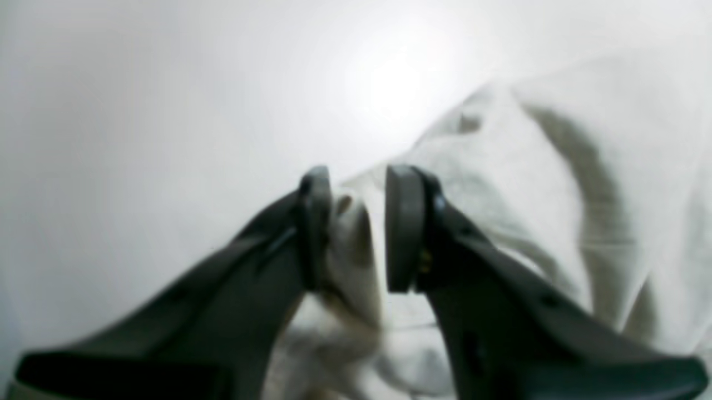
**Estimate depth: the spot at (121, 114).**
133 mm

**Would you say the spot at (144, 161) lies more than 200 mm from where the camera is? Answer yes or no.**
No

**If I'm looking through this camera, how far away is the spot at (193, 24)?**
139 mm

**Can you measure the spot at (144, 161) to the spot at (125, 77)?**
39 mm

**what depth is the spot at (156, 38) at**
136 mm

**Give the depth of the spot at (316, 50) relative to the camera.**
149 mm

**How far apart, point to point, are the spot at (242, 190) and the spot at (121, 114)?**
62 mm

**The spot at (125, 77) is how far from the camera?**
133 mm

